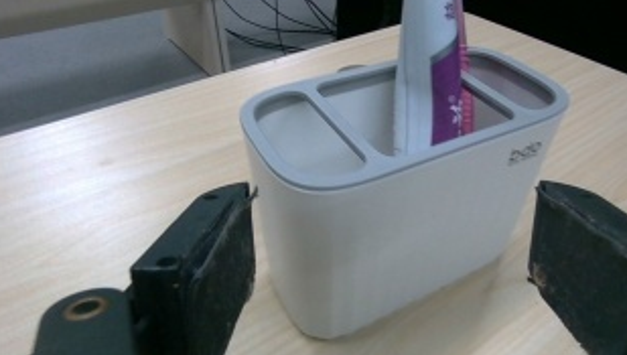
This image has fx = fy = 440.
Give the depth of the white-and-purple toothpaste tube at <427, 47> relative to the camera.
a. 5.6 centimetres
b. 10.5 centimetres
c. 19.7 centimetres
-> c. 19.7 centimetres
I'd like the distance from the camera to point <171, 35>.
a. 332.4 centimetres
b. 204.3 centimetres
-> b. 204.3 centimetres
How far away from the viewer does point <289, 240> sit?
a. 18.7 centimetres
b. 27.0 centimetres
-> a. 18.7 centimetres
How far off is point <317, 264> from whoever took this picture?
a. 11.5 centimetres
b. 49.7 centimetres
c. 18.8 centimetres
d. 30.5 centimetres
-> c. 18.8 centimetres
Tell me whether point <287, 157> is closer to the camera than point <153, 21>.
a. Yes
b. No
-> a. Yes
